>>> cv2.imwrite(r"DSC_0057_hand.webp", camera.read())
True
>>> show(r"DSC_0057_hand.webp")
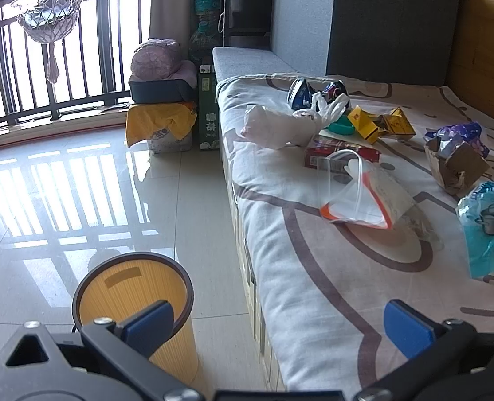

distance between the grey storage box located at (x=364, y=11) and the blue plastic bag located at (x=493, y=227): 59 centimetres.
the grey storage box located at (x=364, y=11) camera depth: 61 centimetres.
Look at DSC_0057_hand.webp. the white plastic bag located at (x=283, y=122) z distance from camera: 39 centimetres.
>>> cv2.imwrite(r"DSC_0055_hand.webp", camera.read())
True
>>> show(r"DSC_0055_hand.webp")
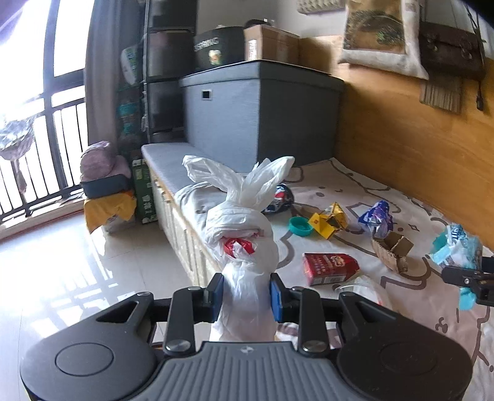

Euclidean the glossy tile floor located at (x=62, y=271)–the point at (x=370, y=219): 147 centimetres.
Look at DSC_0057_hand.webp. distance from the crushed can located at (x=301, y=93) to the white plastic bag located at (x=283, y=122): 17 centimetres.
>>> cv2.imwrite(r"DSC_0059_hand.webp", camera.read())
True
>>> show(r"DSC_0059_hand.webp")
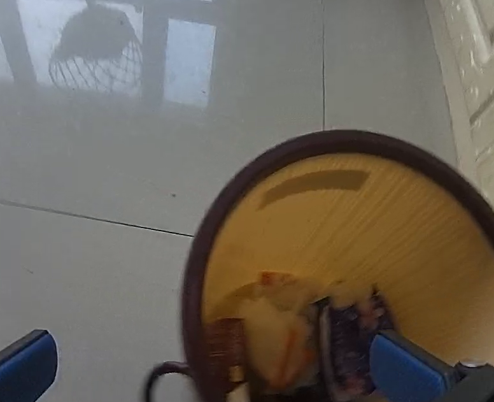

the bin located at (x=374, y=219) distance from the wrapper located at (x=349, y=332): 11 centimetres.
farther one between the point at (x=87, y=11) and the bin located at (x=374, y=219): The point at (x=87, y=11).
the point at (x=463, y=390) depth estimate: 8 centimetres.
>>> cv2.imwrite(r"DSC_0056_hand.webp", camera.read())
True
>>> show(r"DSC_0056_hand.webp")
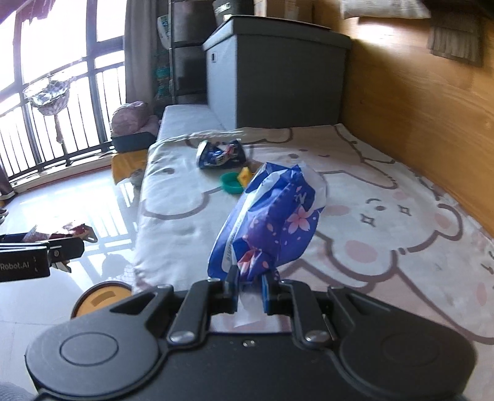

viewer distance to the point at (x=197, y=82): 110 centimetres.
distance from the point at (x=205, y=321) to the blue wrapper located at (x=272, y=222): 8 centimetres.
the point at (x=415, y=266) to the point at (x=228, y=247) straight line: 27 centimetres.
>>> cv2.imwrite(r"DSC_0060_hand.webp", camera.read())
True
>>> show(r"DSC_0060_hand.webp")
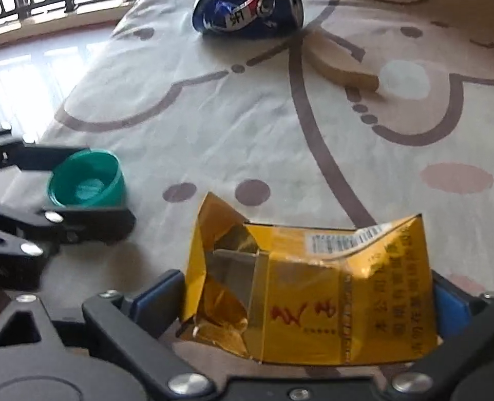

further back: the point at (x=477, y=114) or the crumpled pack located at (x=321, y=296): The point at (x=477, y=114).
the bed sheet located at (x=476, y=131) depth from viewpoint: 23 centimetres.
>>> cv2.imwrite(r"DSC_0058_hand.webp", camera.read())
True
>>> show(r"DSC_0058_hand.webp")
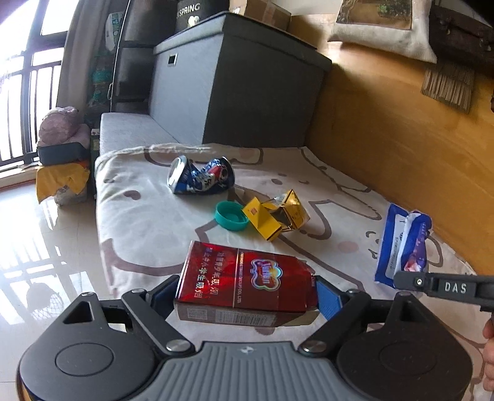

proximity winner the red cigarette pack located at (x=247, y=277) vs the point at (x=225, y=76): The red cigarette pack located at (x=247, y=277).
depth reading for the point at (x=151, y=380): 4 centimetres.
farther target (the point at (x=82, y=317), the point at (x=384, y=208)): The point at (x=384, y=208).
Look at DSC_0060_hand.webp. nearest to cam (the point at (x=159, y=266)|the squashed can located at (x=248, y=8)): The point at (x=159, y=266).
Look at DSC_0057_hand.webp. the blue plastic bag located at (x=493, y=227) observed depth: 23 centimetres.
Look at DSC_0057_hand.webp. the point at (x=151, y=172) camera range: 150 centimetres.
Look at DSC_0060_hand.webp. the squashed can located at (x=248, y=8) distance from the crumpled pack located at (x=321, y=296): 29 centimetres.
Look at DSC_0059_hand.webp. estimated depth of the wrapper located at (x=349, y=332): 41 centimetres.
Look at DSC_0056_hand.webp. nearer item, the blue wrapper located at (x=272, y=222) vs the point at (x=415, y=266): The blue wrapper located at (x=272, y=222).
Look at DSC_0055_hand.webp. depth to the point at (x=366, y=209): 55 centimetres.
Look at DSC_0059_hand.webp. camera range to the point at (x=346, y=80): 70 centimetres.
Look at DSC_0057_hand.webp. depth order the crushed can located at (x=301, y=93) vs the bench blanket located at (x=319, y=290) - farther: The crushed can.
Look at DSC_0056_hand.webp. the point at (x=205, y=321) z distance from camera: 6 centimetres.
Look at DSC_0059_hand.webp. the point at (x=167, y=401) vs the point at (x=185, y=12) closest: The point at (x=167, y=401).
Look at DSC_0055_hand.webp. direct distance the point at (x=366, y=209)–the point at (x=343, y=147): 33 centimetres.
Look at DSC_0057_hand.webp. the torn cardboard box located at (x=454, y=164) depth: 33 centimetres.
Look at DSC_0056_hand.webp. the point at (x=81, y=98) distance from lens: 138 centimetres.
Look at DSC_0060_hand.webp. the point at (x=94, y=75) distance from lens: 33 centimetres.
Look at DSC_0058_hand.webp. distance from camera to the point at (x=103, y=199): 29 centimetres.
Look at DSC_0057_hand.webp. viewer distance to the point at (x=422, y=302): 21 centimetres.
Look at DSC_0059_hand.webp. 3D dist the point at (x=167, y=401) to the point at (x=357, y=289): 22 centimetres.
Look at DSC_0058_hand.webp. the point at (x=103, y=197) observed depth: 29 centimetres.
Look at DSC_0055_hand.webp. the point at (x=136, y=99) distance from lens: 131 centimetres.
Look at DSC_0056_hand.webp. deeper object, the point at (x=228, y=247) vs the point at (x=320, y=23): The point at (x=320, y=23).
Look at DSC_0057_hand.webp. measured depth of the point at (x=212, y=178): 144 centimetres.
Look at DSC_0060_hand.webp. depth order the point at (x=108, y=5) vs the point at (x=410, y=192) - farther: The point at (x=108, y=5).
